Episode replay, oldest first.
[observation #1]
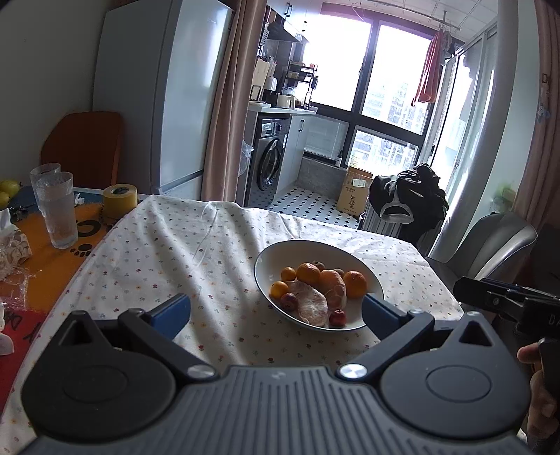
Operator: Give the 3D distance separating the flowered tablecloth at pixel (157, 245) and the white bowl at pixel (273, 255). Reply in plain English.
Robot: Best guess: 20.3 centimetres.
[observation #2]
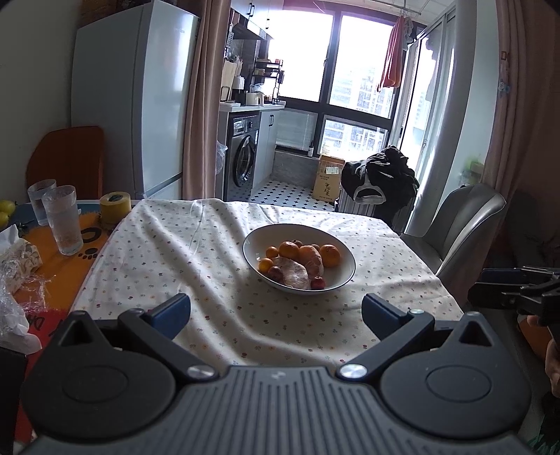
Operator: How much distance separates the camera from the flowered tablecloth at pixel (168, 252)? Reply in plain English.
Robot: That's 45.4 centimetres.
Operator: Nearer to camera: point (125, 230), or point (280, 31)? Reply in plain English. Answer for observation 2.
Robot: Point (125, 230), I think.
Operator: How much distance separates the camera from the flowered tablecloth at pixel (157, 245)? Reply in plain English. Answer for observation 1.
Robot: Estimated at 42.2 centimetres.
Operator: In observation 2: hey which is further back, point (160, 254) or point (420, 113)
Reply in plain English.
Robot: Point (420, 113) is the more distant one.
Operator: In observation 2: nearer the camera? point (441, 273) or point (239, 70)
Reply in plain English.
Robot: The nearer one is point (441, 273).
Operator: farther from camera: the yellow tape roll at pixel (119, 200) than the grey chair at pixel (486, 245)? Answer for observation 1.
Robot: No.
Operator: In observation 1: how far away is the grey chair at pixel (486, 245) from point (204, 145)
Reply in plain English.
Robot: Best guess: 146.5 centimetres.
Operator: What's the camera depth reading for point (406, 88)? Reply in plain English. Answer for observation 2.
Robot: Its depth is about 193.0 centimetres.
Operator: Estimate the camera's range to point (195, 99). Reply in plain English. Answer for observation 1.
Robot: Around 98.0 centimetres.
